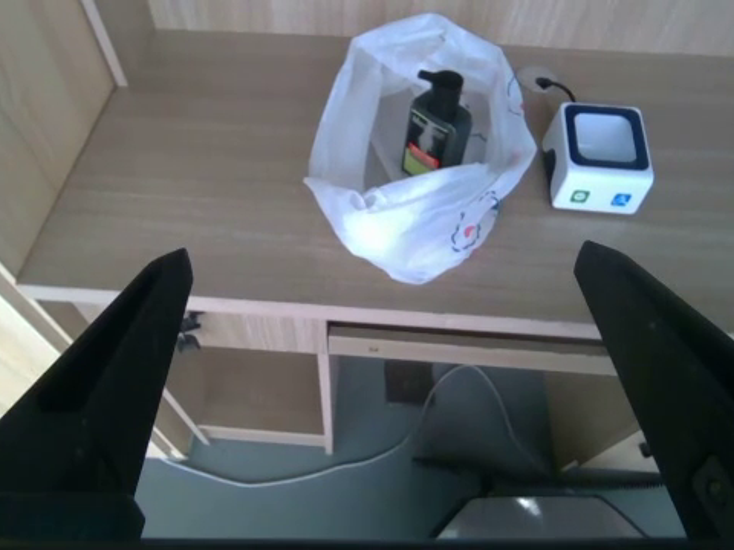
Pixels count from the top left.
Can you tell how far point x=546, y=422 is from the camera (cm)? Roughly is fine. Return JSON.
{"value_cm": 113}
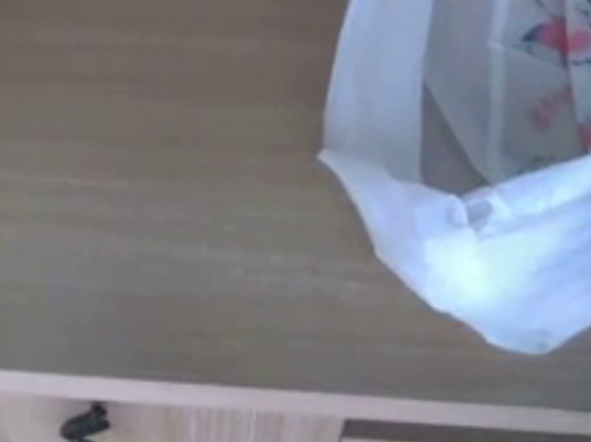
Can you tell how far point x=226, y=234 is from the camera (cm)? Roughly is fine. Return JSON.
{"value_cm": 52}
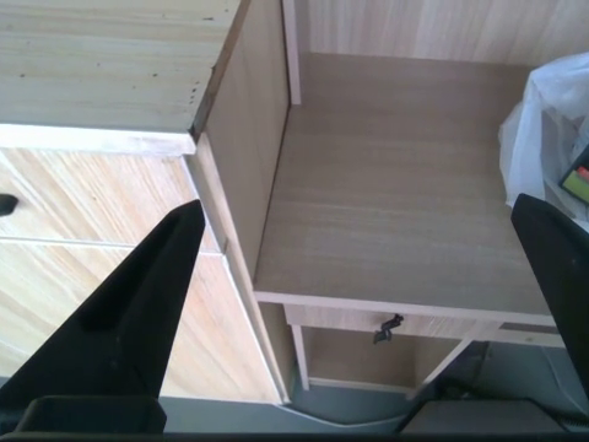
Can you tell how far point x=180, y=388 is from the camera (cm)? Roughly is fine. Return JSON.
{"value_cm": 92}
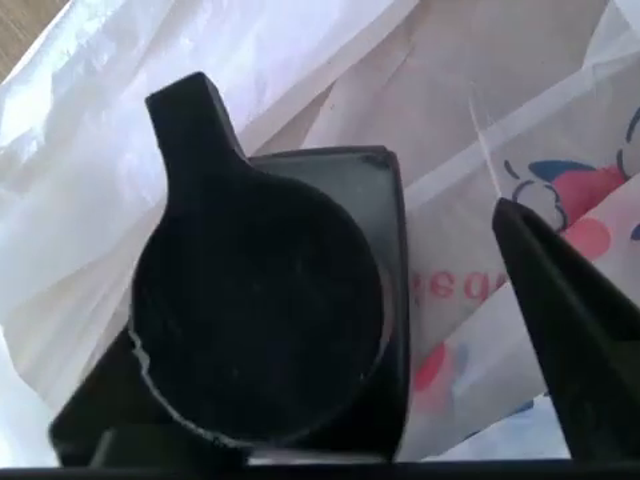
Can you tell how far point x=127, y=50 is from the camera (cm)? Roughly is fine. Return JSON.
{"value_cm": 13}
